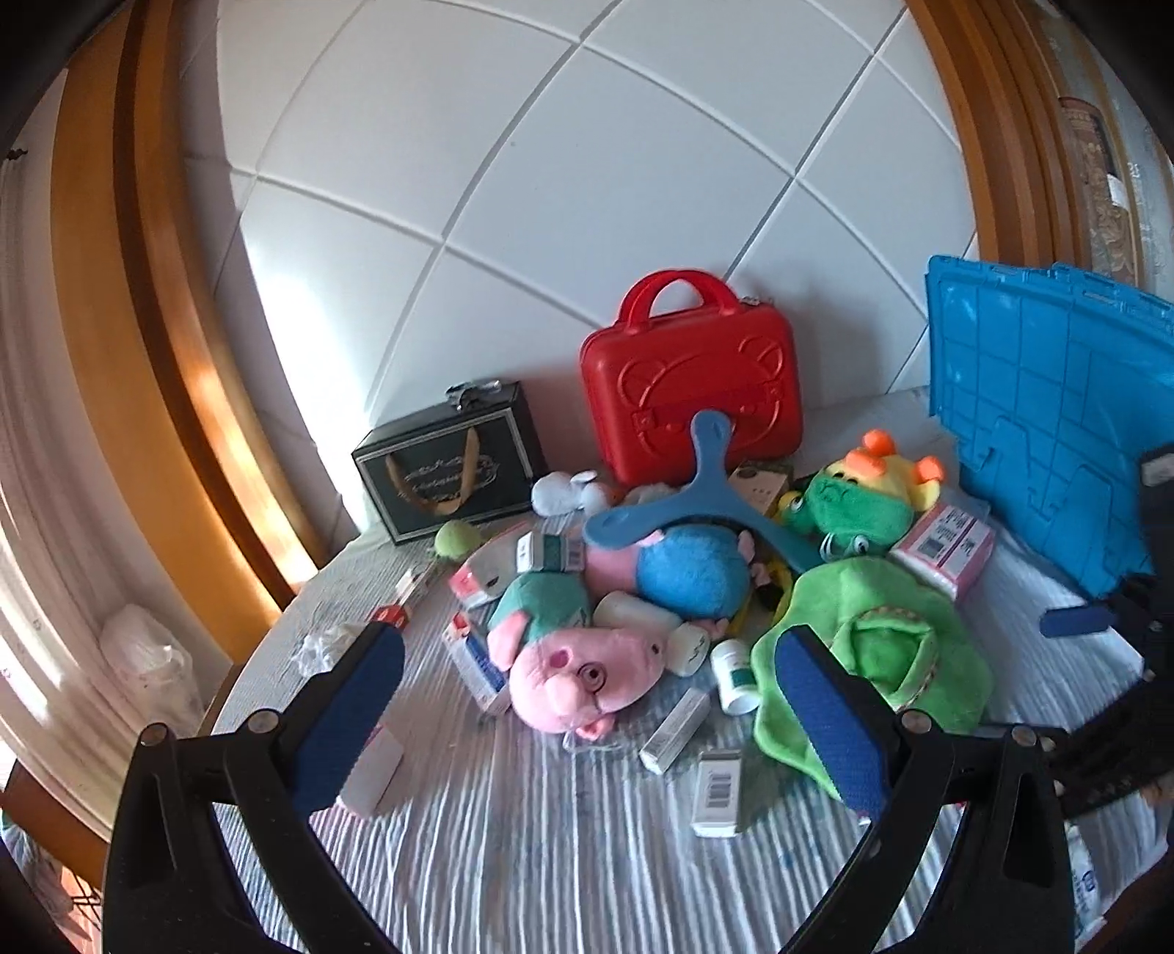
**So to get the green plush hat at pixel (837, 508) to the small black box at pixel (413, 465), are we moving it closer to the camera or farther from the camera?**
farther

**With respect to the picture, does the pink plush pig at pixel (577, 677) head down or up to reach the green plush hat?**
up

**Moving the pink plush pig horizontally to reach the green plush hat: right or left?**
right

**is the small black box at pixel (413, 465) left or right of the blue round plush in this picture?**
left

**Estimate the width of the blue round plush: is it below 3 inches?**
no

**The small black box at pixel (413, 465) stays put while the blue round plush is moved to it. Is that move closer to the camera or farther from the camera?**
farther

